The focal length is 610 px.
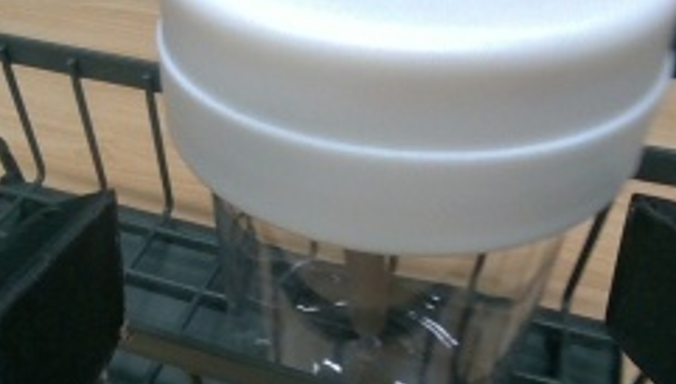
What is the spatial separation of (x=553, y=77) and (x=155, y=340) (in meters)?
0.078

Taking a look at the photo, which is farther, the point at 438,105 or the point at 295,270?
the point at 295,270

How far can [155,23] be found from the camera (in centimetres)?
42.4

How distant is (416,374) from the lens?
0.105 meters

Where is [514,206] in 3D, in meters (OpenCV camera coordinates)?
(0.023, 0.002, 0.080)

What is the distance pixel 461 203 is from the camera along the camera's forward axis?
0.078 metres

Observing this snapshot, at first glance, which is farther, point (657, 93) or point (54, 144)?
point (54, 144)

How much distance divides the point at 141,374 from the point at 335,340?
11.1 cm

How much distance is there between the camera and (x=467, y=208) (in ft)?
0.257

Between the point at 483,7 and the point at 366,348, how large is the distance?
5.8 cm

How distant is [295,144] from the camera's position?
7.7cm

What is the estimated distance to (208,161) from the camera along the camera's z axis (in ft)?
0.289

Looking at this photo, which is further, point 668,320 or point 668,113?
point 668,113

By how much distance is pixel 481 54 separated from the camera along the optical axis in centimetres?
6.9

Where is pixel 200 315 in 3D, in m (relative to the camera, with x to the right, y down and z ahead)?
(-0.046, 0.041, 0.201)

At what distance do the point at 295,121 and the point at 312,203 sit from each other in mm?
11

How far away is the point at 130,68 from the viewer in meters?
0.186
